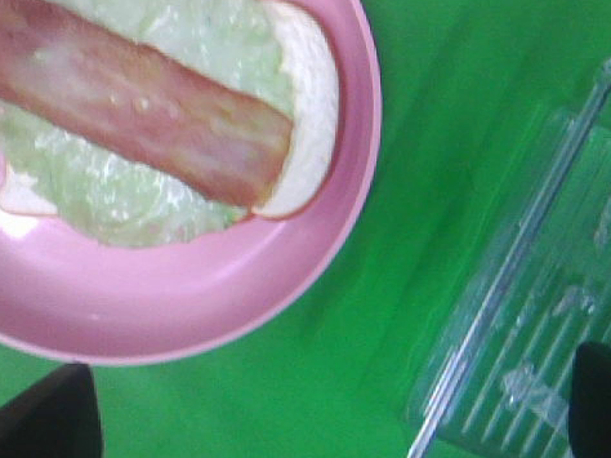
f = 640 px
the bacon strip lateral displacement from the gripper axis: left: 0.081 m
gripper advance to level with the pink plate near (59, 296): 0.149 m
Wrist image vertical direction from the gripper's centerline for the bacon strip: up
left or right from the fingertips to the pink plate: left
